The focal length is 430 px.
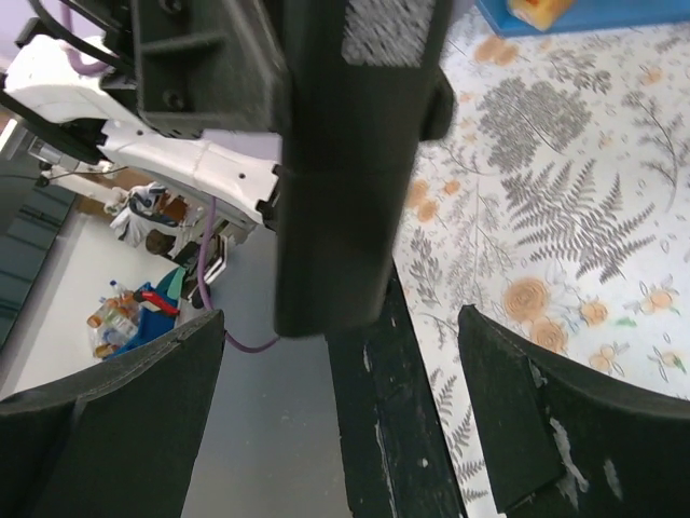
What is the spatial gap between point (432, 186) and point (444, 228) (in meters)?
0.070

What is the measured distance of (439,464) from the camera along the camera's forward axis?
36.2 centimetres

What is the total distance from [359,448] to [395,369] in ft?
0.283

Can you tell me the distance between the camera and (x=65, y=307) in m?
2.176

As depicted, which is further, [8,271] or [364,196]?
[8,271]

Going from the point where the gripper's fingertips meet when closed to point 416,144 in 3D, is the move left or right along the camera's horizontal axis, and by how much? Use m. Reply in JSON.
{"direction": "right", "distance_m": 0.020}

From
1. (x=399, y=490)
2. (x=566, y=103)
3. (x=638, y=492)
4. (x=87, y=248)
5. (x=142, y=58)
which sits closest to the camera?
(x=638, y=492)

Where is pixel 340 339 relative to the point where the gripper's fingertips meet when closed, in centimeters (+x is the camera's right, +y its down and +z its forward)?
(-0.5, 7.4, 37.1)

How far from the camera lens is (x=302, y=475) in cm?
46.9

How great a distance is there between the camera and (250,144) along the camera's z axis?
1.687 feet

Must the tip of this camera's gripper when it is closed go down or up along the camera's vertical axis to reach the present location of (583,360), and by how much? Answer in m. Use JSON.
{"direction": "down", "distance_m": 0.053}

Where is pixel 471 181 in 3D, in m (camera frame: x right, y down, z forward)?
(0.141, -0.091, 0.471)

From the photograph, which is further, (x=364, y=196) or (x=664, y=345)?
(x=664, y=345)

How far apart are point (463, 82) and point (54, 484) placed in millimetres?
602

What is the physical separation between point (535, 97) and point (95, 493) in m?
0.507

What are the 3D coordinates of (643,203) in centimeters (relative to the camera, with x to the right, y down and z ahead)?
(23.3, -4.7, 32.8)

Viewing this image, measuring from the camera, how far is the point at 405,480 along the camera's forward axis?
37.8cm

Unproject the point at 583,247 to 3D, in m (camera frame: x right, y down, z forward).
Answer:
(0.197, -0.013, 0.348)

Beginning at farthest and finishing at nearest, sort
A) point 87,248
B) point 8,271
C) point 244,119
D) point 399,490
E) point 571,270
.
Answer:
point 87,248 > point 8,271 > point 399,490 > point 571,270 > point 244,119

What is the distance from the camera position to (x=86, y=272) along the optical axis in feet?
7.606

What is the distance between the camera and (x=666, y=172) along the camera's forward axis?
0.326 meters

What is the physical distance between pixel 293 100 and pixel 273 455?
0.511m

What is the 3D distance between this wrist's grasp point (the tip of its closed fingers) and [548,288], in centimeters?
26.8

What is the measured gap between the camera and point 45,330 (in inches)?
81.72

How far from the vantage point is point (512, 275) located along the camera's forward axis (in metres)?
0.385

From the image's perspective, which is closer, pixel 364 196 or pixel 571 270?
pixel 364 196

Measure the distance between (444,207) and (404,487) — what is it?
0.956 ft
